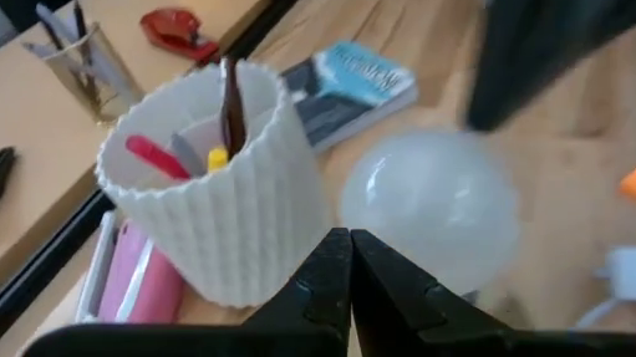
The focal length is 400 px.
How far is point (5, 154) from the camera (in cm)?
51.0
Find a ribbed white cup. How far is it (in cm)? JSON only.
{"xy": [237, 223], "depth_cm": 20.9}
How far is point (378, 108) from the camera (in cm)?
36.1
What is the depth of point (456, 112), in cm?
34.5
